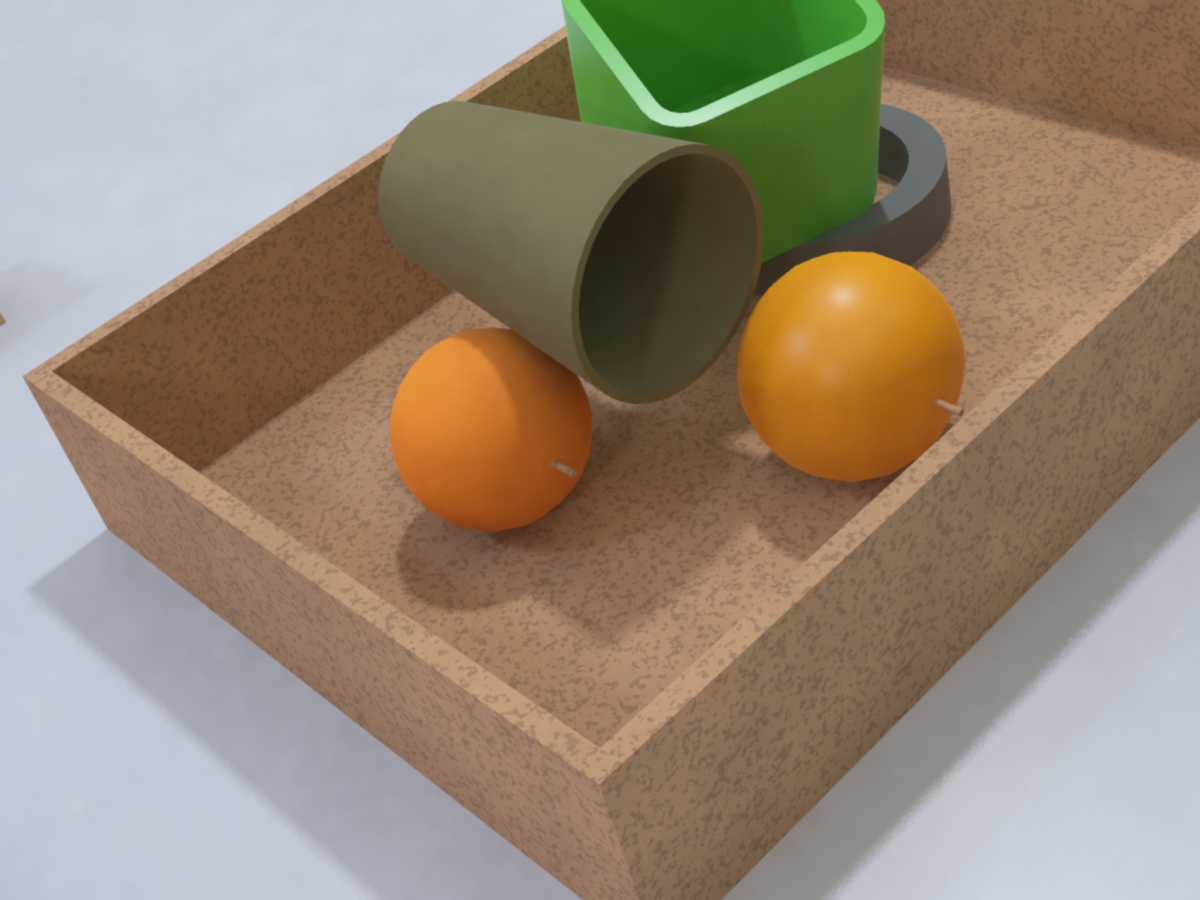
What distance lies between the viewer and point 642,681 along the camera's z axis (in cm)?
52.4

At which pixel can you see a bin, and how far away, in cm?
[765,124], 57.6 cm

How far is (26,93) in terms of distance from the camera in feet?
3.18

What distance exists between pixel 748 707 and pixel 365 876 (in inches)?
5.26

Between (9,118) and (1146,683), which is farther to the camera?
(9,118)

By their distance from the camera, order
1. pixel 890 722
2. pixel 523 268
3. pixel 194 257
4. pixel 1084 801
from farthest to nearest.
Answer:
pixel 194 257, pixel 523 268, pixel 890 722, pixel 1084 801

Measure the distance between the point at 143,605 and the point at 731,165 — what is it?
0.855 ft

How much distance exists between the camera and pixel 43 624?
61.2 centimetres

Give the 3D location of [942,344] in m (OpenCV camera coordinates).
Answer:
(0.107, -0.033, 0.532)

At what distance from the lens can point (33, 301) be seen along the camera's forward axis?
0.79 meters

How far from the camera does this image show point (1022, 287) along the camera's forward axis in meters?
0.63

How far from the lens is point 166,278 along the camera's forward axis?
30.64 inches

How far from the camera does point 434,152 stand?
566 millimetres

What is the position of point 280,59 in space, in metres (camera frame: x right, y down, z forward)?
(-0.174, -0.213, 0.929)

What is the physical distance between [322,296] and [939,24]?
0.29 meters

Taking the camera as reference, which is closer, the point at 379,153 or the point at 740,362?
the point at 740,362

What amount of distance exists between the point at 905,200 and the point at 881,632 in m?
0.23

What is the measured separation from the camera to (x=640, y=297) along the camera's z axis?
1.915 feet
